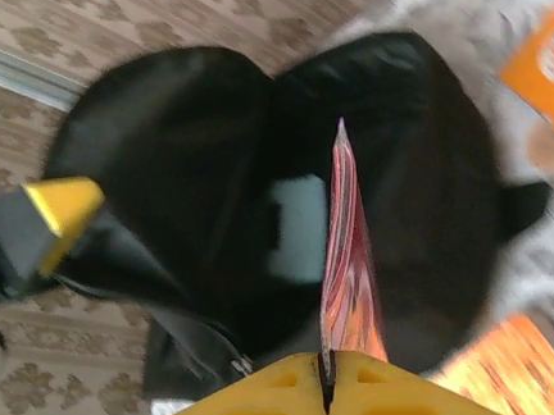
Prompt: please estimate depth for the spot at column 166, row 60
Use centimetres. Leave out the unit.
Response: 41.0

Prompt: I want to know how far the spot at column 484, row 169 is from the camera. Use centimetres. Leave out the unit.
Response: 35.2

Prompt: the camera and the spot at column 518, row 115 more than 30 cm apart? (Y/N)
Response: Y

Prompt: What's the z-distance of the spot at column 255, row 352 from the camera? Use centimetres. Leave out the unit.
Response: 37.3

